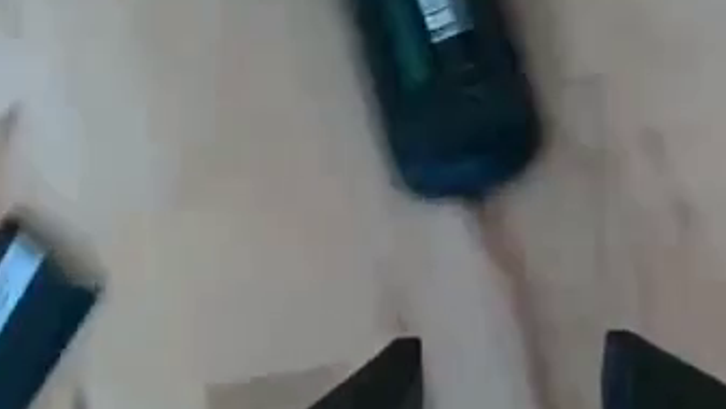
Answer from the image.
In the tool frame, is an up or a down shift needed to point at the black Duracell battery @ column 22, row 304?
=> down
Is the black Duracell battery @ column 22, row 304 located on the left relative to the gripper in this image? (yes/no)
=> Yes.
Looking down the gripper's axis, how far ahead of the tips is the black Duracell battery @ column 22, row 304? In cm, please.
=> 9.3
